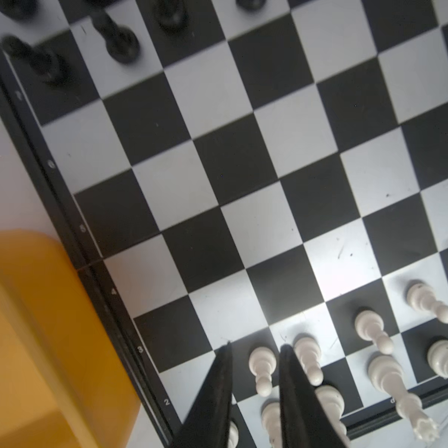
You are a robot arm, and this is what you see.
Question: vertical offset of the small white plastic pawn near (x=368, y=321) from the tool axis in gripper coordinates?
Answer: down by 1.0 inches

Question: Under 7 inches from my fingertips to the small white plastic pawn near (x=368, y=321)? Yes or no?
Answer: yes

